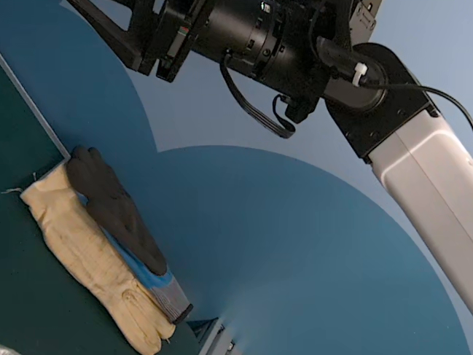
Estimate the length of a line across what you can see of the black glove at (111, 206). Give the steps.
True size ≈ 17.9 cm
Edges: (74, 149), (155, 274)
Apparent size = sqrt((155 - 74)^2 + (274 - 149)^2) = 149 px
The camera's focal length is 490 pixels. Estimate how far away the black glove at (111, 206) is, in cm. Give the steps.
Distance from the camera = focal length * true size / apparent size = 490 * 17.9 / 149 = 58.9 cm
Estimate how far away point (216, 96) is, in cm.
61.6
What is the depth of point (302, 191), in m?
0.63
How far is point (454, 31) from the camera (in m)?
0.52
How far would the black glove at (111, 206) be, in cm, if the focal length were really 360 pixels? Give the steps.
Distance from the camera = focal length * true size / apparent size = 360 * 17.9 / 149 = 43.2 cm
